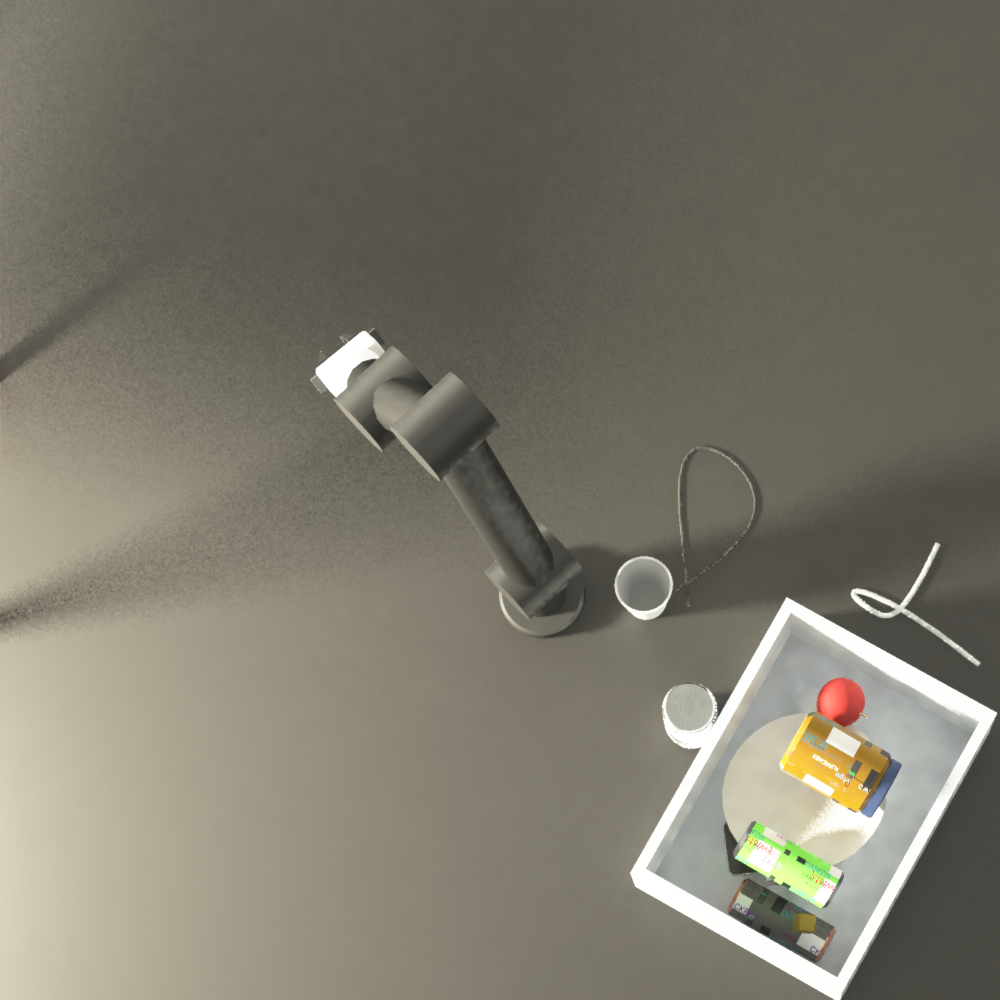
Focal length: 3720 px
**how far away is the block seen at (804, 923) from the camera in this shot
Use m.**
Around 4.71m.

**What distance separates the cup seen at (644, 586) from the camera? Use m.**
Its depth is about 4.89m.

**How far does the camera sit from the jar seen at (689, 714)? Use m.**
Roughly 4.72m.

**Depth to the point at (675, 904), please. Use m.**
It's about 4.73m away.

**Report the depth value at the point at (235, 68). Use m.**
I'd say 5.08m.

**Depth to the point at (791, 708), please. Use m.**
It's 4.84m away.

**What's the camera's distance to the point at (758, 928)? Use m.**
Close to 4.75m.

